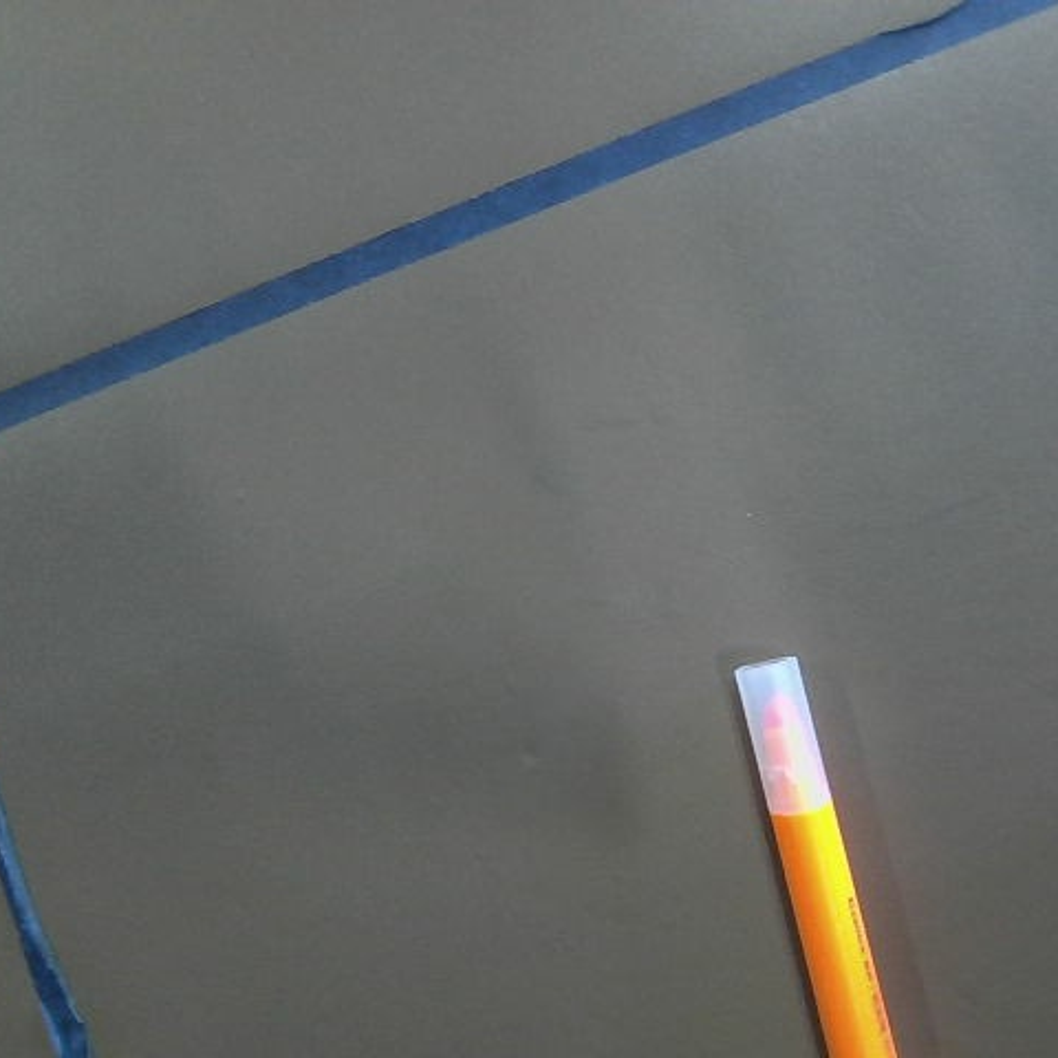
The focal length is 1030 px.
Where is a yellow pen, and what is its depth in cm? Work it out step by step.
Pixel: (840, 959)
Edge pixels: (784, 870), (844, 855)
Size in pixels = sqrt((844 - 784)^2 + (870 - 855)^2) = 62 px
True size: about 1.5 cm
Depth = focal length * true size / size in pixels = 1030 * 1.5 / 62 = 24.9 cm
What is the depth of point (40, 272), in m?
0.279
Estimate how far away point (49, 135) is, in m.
0.280
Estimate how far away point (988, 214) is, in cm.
25.8
